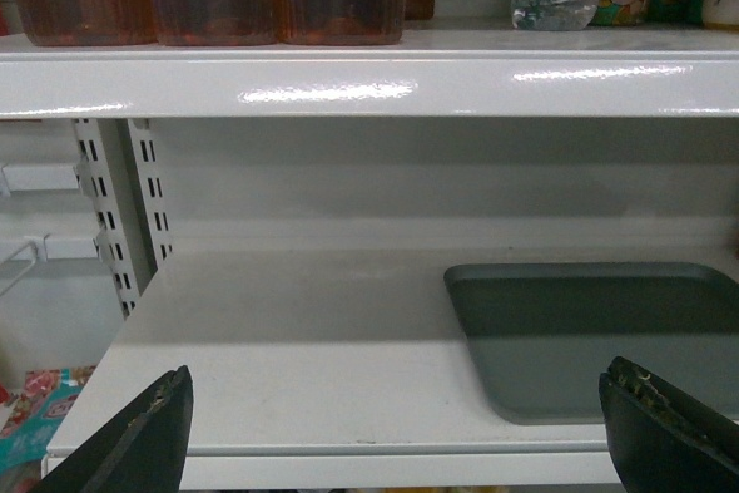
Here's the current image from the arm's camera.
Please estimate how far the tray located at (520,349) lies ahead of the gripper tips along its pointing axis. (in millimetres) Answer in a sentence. Along the tool axis, the tray located at (520,349) sits beyond the tool tip by 316mm.
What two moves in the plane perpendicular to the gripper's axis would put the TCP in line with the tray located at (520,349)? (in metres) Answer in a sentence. The in-plane displacement from the gripper axis to the tray located at (520,349) amounts to 0.163m right and 0.256m down.
